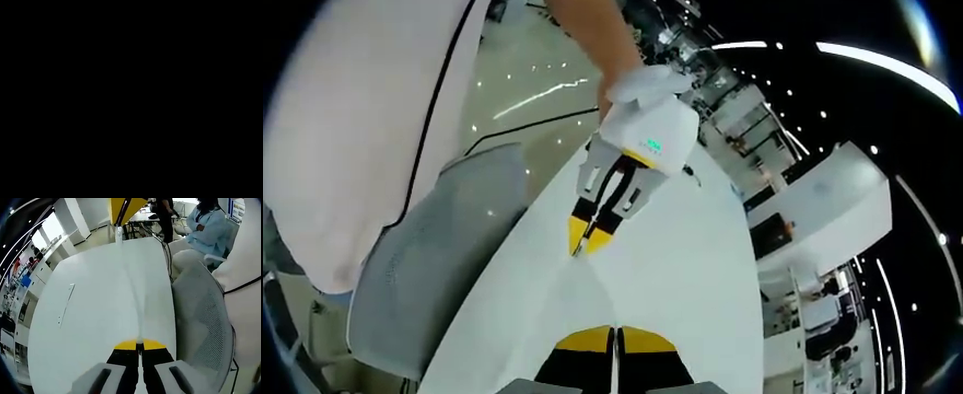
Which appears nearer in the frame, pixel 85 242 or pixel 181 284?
pixel 181 284

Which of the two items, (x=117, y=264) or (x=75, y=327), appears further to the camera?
(x=117, y=264)

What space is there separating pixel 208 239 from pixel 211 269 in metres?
0.273

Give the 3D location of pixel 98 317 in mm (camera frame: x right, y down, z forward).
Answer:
(-142, 92, 402)

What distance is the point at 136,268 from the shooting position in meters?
0.501

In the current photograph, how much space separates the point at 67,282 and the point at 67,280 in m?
0.017

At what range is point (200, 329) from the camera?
22.3 cm

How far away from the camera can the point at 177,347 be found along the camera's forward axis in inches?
11.33

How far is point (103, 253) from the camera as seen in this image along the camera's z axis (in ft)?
2.234

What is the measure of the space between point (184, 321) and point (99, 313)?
34.4 centimetres

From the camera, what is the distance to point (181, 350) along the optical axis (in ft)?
0.867

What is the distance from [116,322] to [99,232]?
4.258 m

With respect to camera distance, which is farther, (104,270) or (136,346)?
(104,270)

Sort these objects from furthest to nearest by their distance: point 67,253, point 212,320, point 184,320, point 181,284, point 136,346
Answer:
point 67,253
point 181,284
point 184,320
point 212,320
point 136,346

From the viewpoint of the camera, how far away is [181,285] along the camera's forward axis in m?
0.334

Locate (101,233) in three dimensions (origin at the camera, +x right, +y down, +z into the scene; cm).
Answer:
(-119.9, -242.9, 312.9)

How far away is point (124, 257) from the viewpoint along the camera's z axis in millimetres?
583

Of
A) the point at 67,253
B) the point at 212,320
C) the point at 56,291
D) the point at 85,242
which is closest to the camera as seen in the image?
the point at 212,320

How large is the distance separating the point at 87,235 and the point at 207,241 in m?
4.268

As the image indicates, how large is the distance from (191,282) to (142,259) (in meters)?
0.325

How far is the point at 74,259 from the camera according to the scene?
802 mm

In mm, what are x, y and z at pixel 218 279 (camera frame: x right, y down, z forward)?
(250, -47, 191)

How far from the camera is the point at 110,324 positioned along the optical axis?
372mm
